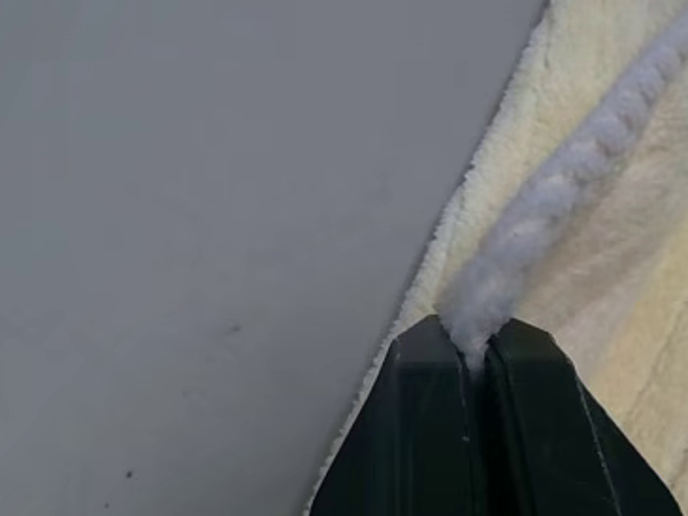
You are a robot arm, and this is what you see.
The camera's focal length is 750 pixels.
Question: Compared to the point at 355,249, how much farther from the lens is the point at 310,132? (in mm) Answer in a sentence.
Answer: The depth of the point at 310,132 exceeds that of the point at 355,249 by 31 mm.

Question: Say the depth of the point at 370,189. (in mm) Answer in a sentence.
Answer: From where the picture was taken, the point at 370,189 is about 201 mm away.

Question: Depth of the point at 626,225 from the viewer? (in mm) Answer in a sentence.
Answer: The estimated depth of the point at 626,225 from the camera is 112 mm.

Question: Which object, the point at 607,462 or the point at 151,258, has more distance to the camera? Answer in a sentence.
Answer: From the camera's viewpoint, the farther of the point at 607,462 and the point at 151,258 is the point at 151,258.

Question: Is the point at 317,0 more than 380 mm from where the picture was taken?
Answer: no

